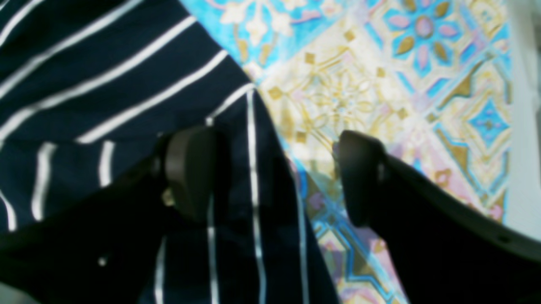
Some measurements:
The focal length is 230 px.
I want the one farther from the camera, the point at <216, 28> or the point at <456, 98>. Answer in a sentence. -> Of the point at <216, 28> and the point at <456, 98>, the one farther from the camera is the point at <456, 98>.
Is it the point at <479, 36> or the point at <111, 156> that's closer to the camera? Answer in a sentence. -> Comparing the point at <479, 36> with the point at <111, 156>, the nearer to the camera is the point at <111, 156>.
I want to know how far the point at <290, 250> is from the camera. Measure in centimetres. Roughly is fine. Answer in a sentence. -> The z-distance from the camera to the point at <290, 250> is 14 cm.
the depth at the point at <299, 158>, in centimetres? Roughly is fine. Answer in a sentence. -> The camera is separated from the point at <299, 158> by 14 cm.
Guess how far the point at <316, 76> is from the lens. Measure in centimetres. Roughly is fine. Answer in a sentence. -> The distance between the lens and the point at <316, 76> is 15 cm.
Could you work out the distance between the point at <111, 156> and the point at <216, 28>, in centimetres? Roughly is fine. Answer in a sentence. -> The real-world distance between the point at <111, 156> and the point at <216, 28> is approximately 9 cm.
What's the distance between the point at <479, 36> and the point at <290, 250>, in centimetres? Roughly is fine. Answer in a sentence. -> The straight-line distance between the point at <479, 36> and the point at <290, 250> is 22 cm.
